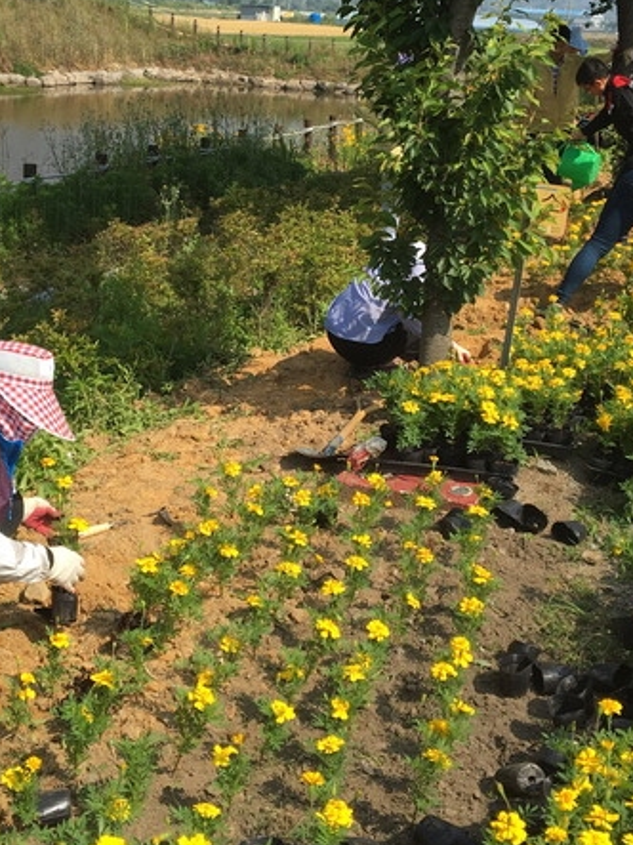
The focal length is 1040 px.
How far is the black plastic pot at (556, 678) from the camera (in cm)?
359.6
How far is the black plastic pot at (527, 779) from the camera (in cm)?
303.7
